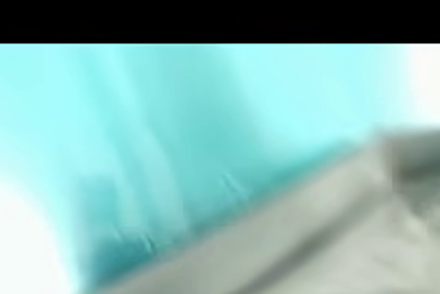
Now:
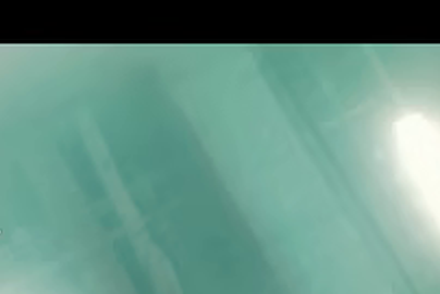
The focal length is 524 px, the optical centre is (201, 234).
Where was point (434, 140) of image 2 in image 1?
out of view
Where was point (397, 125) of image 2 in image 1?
out of view
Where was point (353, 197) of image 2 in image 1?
out of view
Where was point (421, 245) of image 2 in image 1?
out of view
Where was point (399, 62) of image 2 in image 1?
out of view
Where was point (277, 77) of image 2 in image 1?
out of view
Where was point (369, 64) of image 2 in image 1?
out of view
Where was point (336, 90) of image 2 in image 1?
out of view
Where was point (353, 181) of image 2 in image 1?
out of view
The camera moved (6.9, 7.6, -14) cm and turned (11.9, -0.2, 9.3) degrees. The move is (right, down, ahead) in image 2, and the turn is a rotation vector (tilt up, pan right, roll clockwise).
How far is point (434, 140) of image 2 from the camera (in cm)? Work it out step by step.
Same point in image 1: out of view, so can't triangulate
Depth ≈ 45.3 cm
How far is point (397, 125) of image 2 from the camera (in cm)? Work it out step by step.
Same point in image 1: out of view, so can't triangulate
Depth ≈ 45.5 cm
